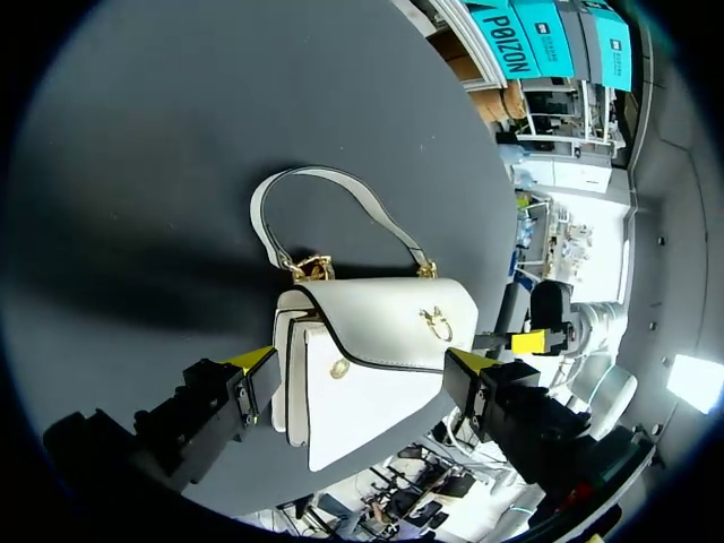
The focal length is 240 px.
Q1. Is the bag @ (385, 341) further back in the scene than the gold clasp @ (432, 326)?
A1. no

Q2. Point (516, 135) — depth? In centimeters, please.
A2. roughly 274.4 centimeters

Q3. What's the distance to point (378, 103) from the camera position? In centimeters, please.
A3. roughly 18.6 centimeters

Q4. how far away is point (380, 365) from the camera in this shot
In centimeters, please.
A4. roughly 11.4 centimeters

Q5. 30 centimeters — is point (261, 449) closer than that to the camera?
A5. yes

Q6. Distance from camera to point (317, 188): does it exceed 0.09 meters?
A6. yes

